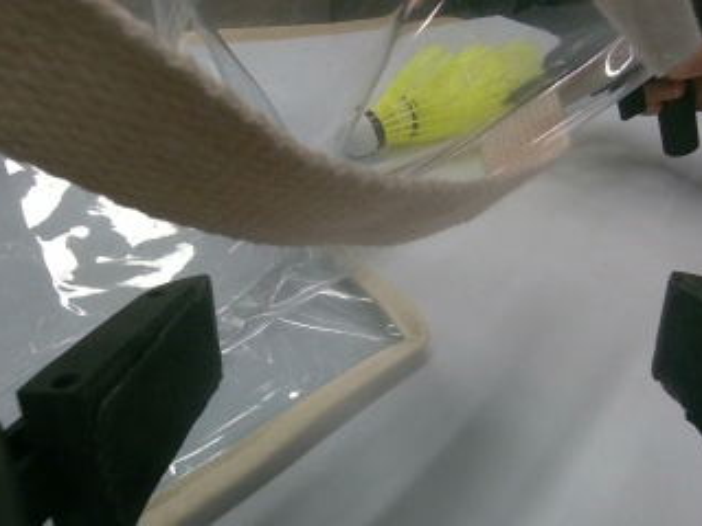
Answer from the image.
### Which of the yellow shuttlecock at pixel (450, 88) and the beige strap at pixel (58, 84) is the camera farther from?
That's the yellow shuttlecock.

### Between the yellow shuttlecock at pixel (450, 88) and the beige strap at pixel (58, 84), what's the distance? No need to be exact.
Just about 29 cm.

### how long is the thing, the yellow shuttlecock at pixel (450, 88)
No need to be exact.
11 cm or so.

